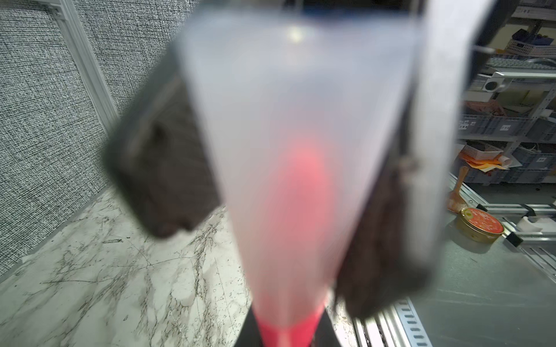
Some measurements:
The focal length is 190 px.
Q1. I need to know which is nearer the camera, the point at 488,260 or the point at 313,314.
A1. point at 313,314

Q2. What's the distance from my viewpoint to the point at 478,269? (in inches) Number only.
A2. 18.7

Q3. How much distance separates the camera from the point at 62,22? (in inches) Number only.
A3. 20.9

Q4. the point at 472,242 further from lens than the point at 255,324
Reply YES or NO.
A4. YES

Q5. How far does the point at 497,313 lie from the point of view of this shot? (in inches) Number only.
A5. 15.7

